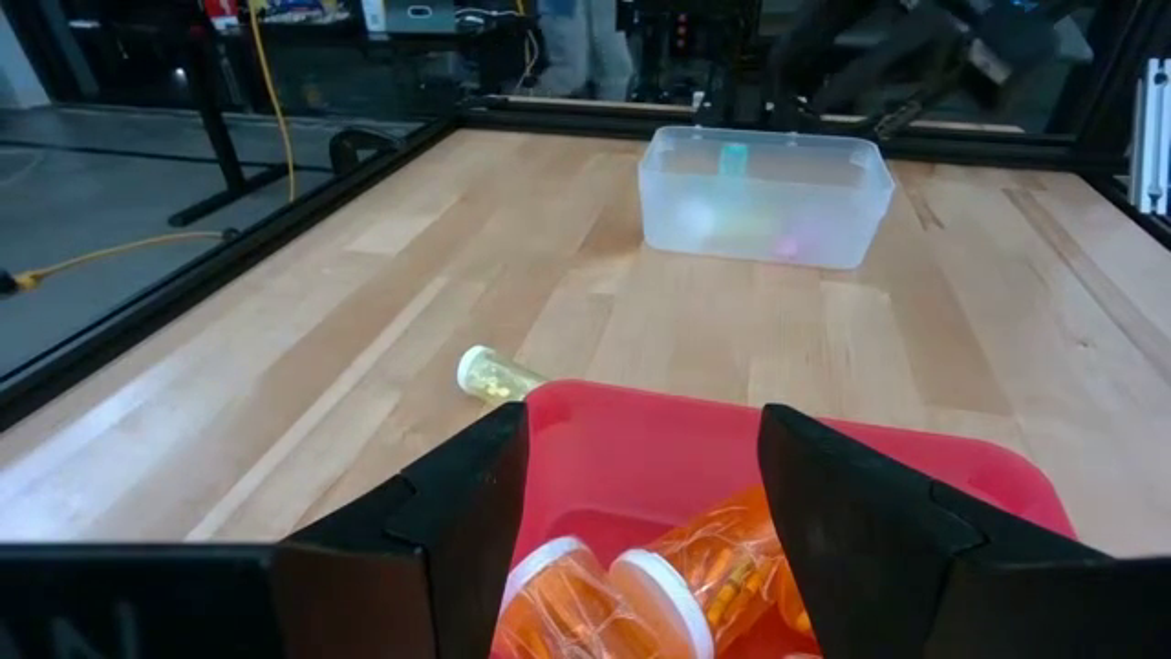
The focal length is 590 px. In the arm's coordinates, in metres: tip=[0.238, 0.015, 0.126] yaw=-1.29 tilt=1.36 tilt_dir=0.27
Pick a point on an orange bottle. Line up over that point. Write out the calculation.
Orange bottle: pixel (568, 619)
Going straight down, the gripper lands: below the picture
Offset right in the picture ≈ -0.015 m
Offset up in the picture ≈ 0.024 m
Picture right, in the arm's axes = (cos(yaw), sin(yaw)) = (cos(-1.29), sin(-1.29)) = (0.277, -0.961)
Picture up, in the arm's axes = (-sin(yaw), cos(yaw)) = (0.961, 0.277)
Move = offset right × picture right + offset up × picture up = -0.015 × (0.277, -0.961) + 0.024 × (0.961, 0.277) = (0.019, 0.021) m
Target = tip + move = (0.238, 0.015) + (0.019, 0.021) = (0.257, 0.036) m
Distance to move = √(0.019² + 0.021²) = 0.028 m
Lined up before the move (within 0.02 m)? 0.028 ≥ 0.02, so no
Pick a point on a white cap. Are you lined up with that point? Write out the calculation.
White cap: pixel (655, 592)
Going straight down, the gripper lands: below the picture
Offset right in the picture ≈ 0.013 m
Offset up in the picture ≈ 0.031 m
Picture right, in the arm's axes = (cos(yaw), sin(yaw)) = (cos(-1.29), sin(-1.29)) = (0.277, -0.961)
Picture up, in the arm's axes = (-sin(yaw), cos(yaw)) = (0.961, 0.277)
Move = offset right × picture right + offset up × picture up = 0.013 × (0.277, -0.961) + 0.031 × (0.961, 0.277) = (0.033, -0.004) m
Target = tip + move = (0.238, 0.015) + (0.033, -0.004) = (0.271, 0.011) m
Distance to move = √(0.033² + (-0.004)²) = 0.033 m
Lined up (within 0.02 m)? 0.033 ≥ 0.02, so no
